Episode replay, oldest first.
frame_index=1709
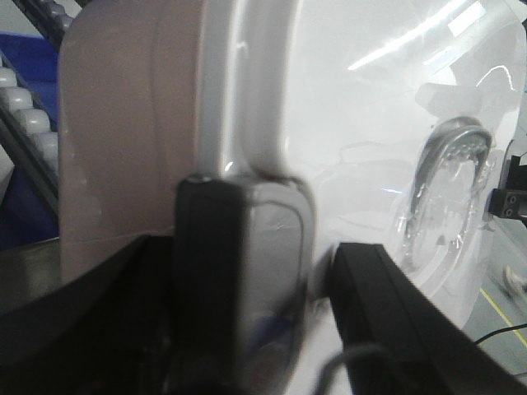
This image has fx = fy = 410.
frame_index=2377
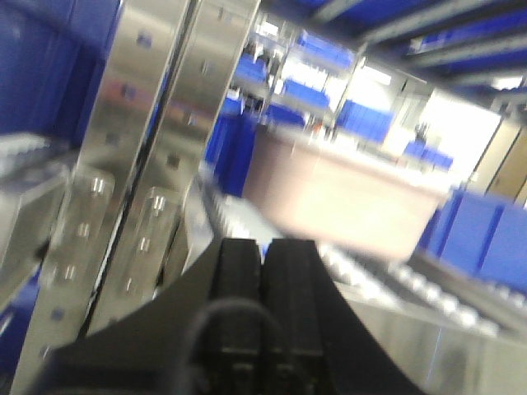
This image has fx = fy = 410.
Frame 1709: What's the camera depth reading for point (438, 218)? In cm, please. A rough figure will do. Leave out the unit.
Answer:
18
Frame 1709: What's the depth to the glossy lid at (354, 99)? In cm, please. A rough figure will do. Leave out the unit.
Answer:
11
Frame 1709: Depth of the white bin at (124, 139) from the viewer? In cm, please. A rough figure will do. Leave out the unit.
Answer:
11
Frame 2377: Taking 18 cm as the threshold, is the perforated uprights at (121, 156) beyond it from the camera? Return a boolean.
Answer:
True
